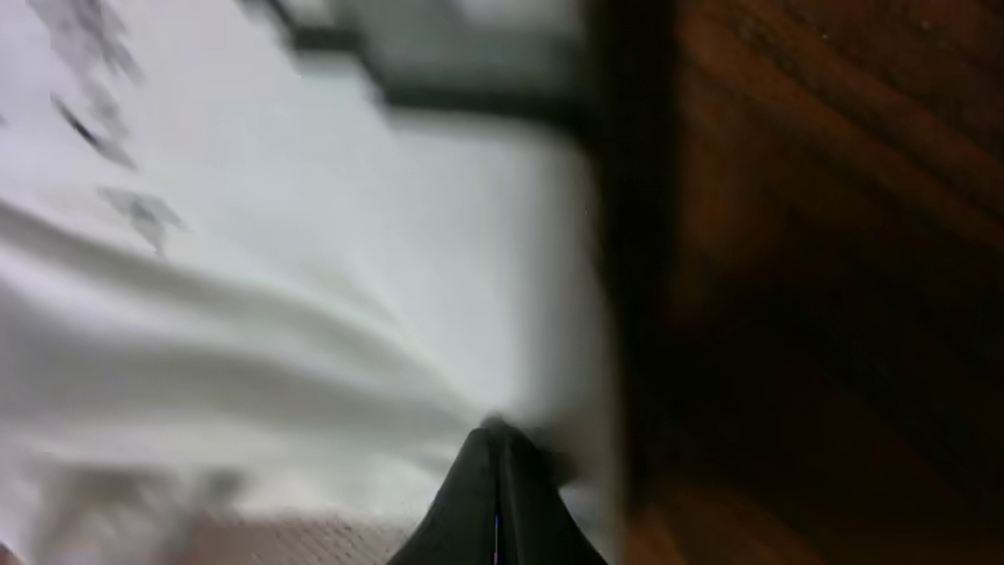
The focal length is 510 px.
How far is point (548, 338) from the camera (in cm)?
9.0
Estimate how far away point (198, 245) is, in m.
0.109
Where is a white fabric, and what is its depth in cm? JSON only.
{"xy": [280, 335], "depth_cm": 10.7}
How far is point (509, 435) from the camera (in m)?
0.088
